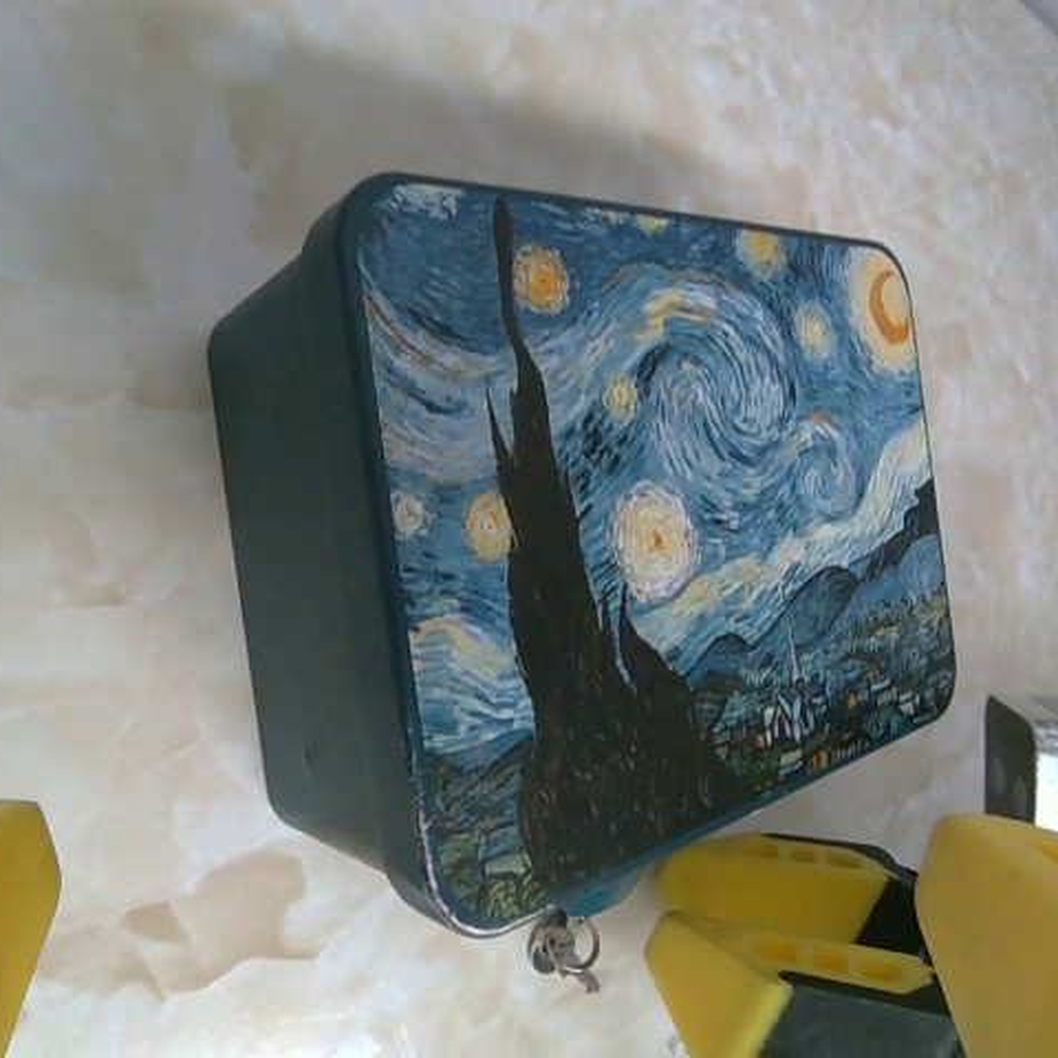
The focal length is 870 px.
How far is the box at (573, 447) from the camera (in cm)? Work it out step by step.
Physical span ≈ 12.9 cm
Edge pixels: (542, 194), (628, 878)
Span in pixels = √((628 - 542)² + (878 - 194)²) = 689 px
Depth = focal length · physical span / span in pixels = 870 · 12.9 / 689 = 16.3 cm
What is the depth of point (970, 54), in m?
0.437
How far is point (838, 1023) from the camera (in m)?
0.185
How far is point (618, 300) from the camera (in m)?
0.170
